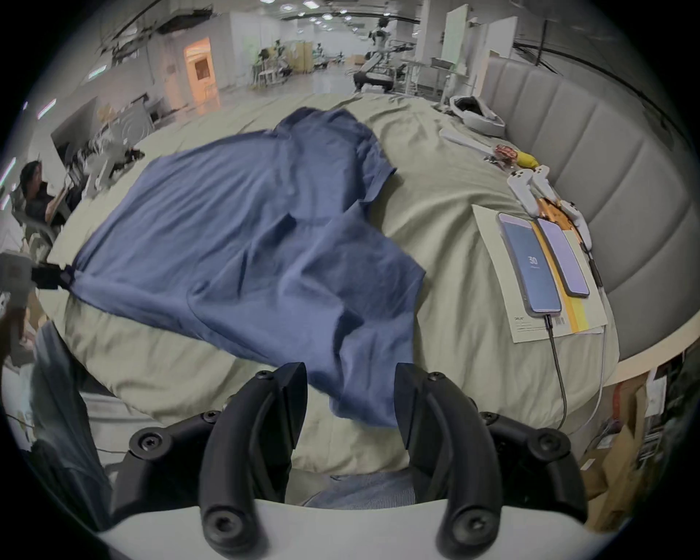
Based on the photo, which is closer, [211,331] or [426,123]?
[211,331]

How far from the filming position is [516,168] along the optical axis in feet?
1.24

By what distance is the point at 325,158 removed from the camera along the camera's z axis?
12.04 inches

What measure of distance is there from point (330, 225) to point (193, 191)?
0.28 meters

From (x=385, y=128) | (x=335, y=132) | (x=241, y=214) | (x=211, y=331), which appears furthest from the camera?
(x=385, y=128)

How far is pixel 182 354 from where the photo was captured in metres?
0.15

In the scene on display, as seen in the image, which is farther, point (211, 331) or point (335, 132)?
point (335, 132)

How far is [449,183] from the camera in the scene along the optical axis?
298 mm

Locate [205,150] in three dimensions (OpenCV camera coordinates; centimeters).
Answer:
(-34.7, -31.3, 35.6)

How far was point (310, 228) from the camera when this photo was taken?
0.756ft

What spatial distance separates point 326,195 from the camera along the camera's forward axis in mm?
256

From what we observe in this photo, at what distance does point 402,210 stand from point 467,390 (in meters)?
0.22

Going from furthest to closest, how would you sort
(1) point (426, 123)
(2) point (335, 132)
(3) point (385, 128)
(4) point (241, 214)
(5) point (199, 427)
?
(1) point (426, 123), (3) point (385, 128), (2) point (335, 132), (4) point (241, 214), (5) point (199, 427)

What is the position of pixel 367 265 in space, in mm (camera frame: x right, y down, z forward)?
(16, -14, 194)

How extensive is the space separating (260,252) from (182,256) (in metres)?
0.11

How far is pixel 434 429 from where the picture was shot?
0.197 feet

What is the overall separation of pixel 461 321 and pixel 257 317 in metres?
0.19

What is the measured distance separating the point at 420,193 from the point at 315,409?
0.30 metres

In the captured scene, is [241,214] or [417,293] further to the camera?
[241,214]

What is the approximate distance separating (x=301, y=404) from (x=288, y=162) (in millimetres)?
349

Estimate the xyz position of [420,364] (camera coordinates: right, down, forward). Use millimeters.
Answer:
(62, 73, 166)

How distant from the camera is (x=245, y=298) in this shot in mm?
184

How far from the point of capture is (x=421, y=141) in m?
0.38
